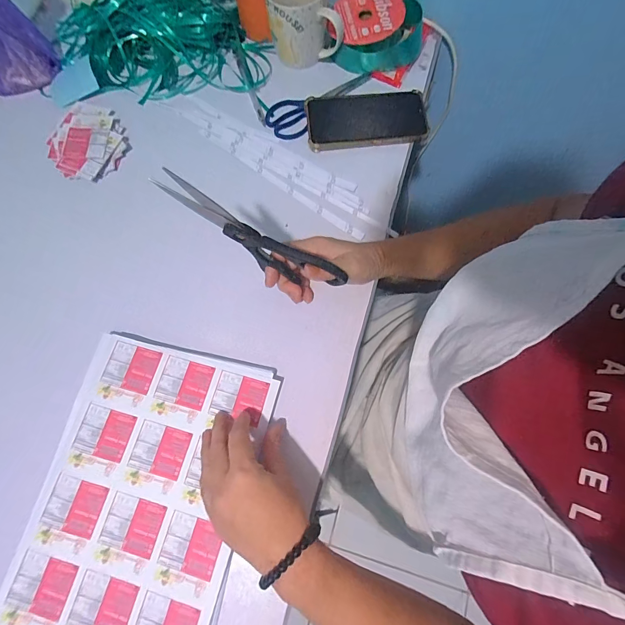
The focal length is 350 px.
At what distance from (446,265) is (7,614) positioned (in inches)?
22.40

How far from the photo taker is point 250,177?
1.602 ft

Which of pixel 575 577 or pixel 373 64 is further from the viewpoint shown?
pixel 373 64

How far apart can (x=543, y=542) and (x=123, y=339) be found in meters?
0.423

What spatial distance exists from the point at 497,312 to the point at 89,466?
0.425 metres

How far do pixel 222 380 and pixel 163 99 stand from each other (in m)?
0.444

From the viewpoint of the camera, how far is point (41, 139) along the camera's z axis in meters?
0.541

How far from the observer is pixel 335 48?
51.7 centimetres

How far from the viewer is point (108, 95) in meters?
0.536

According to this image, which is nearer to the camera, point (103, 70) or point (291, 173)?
point (291, 173)

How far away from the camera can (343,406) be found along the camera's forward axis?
53.0 cm

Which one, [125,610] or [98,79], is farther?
[98,79]

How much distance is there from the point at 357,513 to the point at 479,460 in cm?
46.2

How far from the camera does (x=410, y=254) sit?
0.396m

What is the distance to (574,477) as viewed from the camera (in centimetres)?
20.1

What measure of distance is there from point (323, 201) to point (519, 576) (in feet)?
1.368

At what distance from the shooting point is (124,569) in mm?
353

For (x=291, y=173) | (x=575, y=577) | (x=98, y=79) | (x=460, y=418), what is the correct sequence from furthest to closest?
(x=98, y=79), (x=291, y=173), (x=460, y=418), (x=575, y=577)

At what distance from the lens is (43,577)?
0.352 metres

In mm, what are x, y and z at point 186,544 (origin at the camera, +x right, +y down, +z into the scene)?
(-128, 235, 359)

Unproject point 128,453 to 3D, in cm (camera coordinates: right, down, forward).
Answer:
(-19.9, 15.3, 38.3)

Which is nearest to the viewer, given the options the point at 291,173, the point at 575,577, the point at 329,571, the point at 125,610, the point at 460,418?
the point at 575,577

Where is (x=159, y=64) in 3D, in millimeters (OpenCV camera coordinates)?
(-240, -391, 555)
